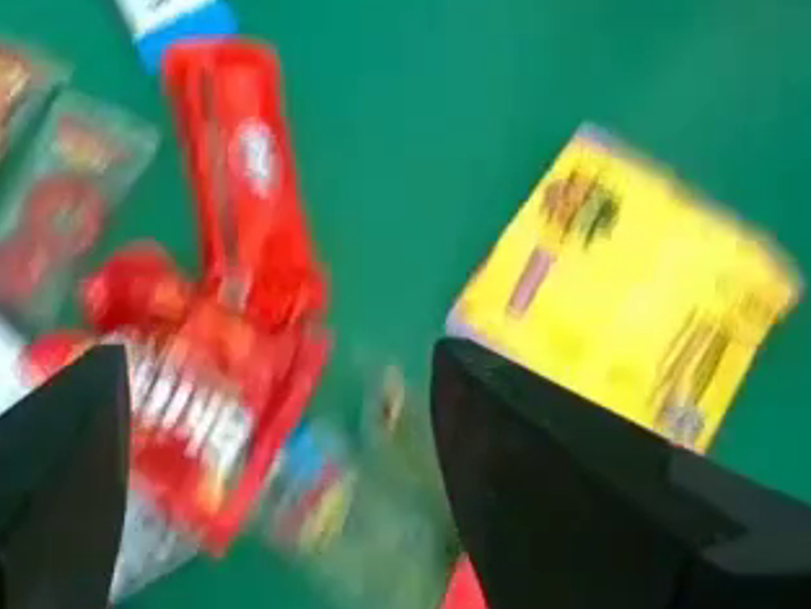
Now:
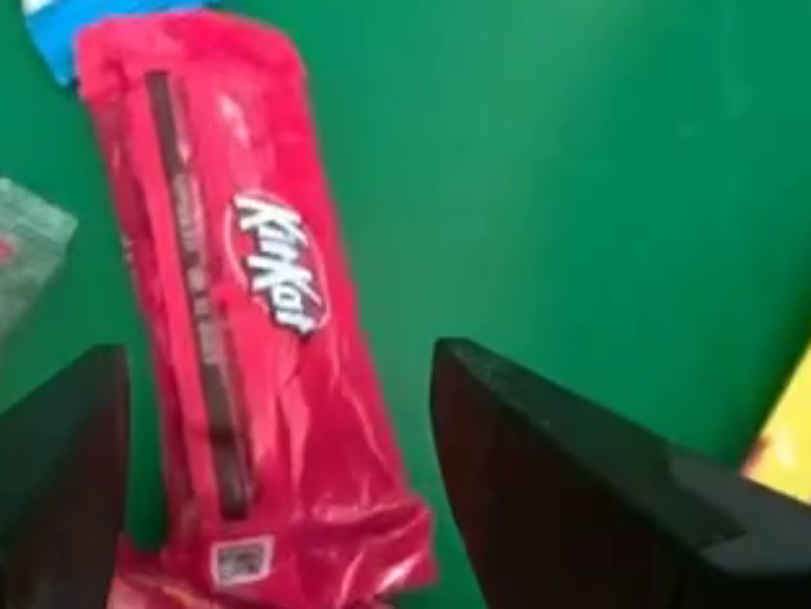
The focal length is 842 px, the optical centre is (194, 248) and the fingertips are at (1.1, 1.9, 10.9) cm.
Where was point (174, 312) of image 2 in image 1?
[205, 185]
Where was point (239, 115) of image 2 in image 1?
[242, 93]
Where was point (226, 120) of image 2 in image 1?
[235, 95]
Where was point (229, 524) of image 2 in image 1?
[230, 269]
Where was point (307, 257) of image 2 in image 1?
[269, 163]
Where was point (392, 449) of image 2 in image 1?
[308, 243]
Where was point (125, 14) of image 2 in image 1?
[188, 40]
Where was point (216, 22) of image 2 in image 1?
[233, 45]
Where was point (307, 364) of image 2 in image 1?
[266, 209]
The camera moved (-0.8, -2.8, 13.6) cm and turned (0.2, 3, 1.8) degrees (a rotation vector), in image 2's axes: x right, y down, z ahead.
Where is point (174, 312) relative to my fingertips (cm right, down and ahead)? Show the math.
Same point in image 1: (205, 185)
Lens distortion: small
Corrected for the turn = (205, 185) rotated by (-0.2, -3, -1.8) degrees = (159, 188)
Disparity in y = 188 - 312 = -124 px
Pixels from centre = 188 - 248 = -60 px
Depth = (focal length × move down - pixels from centre × move ahead) / disparity = (842 × (-2.8) - (-60) × 13.6) / (-124) = (-2357.6 - (-816)) / (-124) = -1541.6 / (-124) = 12.4 cm
Right of the camera = (x - centre x) × depth / focal length = (174 - 194) × 12.4 / 842 = -0.3 cm
Down from the camera = (y - centre y) × depth / focal length = (312 - 248) × 12.4 / 842 = 0.9 cm
From the fingertips = (right, down, depth) - fingertips = (-0.3, 0.9, 12.4) - (1.1, 1.9, 10.9) = (-1.4, -1.0, 1.5) cm
If I closed now, would that point be between the fingertips? no
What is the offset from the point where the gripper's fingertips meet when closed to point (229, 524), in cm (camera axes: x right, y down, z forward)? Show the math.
Same point in image 1: (230, 269)
Lens distortion: small
Corrected for the turn = (230, 269) rotated by (-0.2, -3, -1.8) degrees = (187, 271)
Disparity in y = 271 - 524 = -253 px
Pixels from centre = 271 - 248 = 23 px
Depth = (focal length × move down - pixels from centre × move ahead) / disparity = (842 × (-2.8) - 23 × 13.6) / (-253) = (-2357.6 - 312.8) / (-253) = -2670.4 / (-253) = 10.6 cm
Right of the camera = (x - centre x) × depth / focal length = (229 - 194) × 10.6 / 842 = 0.4 cm
Down from the camera = (y - centre y) × depth / focal length = (524 - 248) × 10.6 / 842 = 3.5 cm
From the fingertips = (right, down, depth) - fingertips = (0.4, 3.5, 10.6) - (1.1, 1.9, 10.9) = (-0.7, 1.6, -0.3) cm
If I closed now, would that point be between the fingertips? maybe
